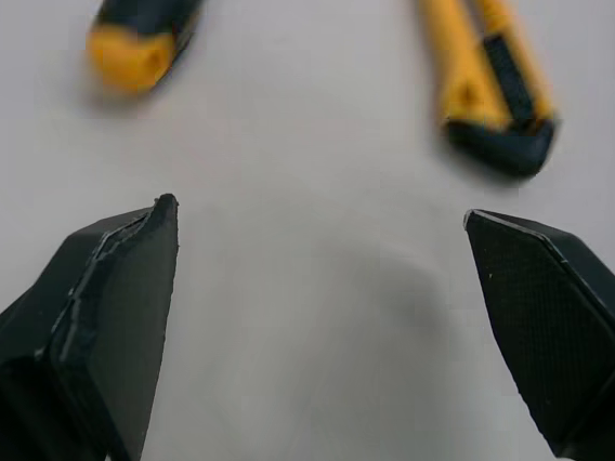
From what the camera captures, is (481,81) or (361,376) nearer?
(361,376)

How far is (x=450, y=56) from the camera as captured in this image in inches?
6.13

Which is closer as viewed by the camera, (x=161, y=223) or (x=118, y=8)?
(x=161, y=223)

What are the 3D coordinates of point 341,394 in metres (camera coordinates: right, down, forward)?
(0.008, 0.039, 0.100)

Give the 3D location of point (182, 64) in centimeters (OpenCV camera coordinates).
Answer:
(-4.4, -5.8, 14.9)

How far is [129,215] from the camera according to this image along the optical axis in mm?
84

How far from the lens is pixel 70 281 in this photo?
6.0 centimetres

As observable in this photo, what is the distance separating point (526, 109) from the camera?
0.463 ft

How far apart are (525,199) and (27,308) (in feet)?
0.420

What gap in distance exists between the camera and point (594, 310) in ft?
0.194

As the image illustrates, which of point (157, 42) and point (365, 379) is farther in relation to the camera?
point (157, 42)

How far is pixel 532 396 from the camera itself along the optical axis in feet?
0.234

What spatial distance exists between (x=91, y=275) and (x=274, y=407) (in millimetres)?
56

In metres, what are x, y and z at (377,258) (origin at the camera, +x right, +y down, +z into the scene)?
(0.019, 0.008, 0.117)

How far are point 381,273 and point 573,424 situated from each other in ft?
0.194

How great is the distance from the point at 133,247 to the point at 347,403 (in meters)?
0.061

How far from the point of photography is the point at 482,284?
9.1cm

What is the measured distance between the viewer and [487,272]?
8.9 cm

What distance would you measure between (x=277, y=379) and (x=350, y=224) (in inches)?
1.87

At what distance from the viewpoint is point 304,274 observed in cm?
11.5
